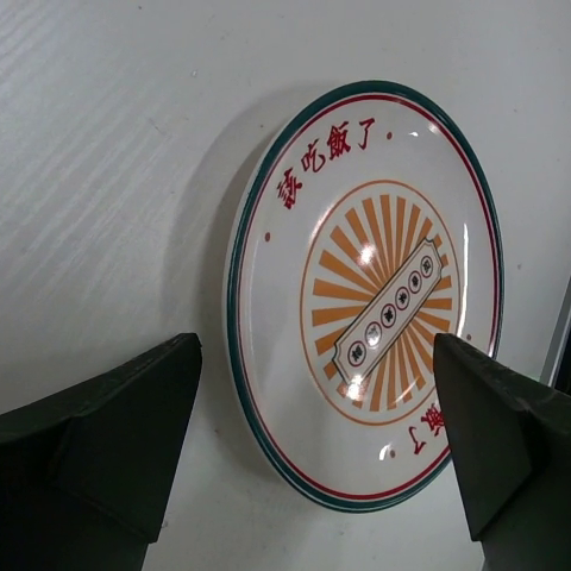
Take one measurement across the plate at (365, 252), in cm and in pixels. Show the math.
Actual size: about 16.8 cm
Edge pixels: (363, 82), (363, 510)
Apparent size = 510 - 82 = 428 px
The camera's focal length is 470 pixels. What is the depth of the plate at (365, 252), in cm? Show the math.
Depth = focal length * actual size / apparent size = 470 * 16.8 / 428 = 18.4 cm
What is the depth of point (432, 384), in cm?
23.3
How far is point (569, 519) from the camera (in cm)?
6.5
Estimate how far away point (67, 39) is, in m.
0.117
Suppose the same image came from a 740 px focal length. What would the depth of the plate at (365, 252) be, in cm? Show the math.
Depth = focal length * actual size / apparent size = 740 * 16.8 / 428 = 29.0 cm
